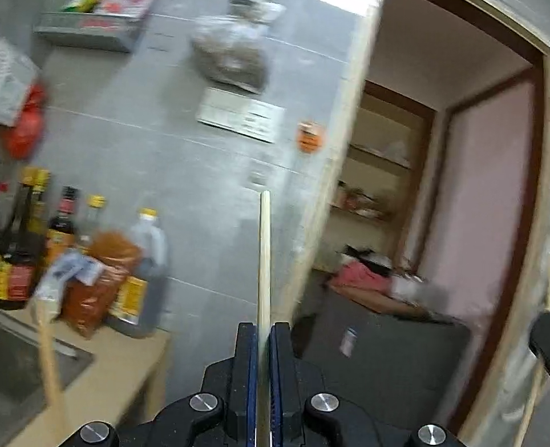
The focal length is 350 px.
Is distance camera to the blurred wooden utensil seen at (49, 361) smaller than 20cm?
yes
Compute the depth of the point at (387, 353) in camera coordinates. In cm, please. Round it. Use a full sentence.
From the lens, the point at (387, 353) is about 113cm away.
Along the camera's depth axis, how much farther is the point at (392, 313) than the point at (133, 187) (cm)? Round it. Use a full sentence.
The additional distance from the camera to the point at (392, 313), beyond the point at (133, 187), is 44cm.
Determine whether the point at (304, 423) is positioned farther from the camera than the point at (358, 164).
no
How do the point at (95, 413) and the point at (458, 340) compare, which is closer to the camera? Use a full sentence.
Out of the point at (95, 413) and the point at (458, 340), closest to the camera is the point at (95, 413).
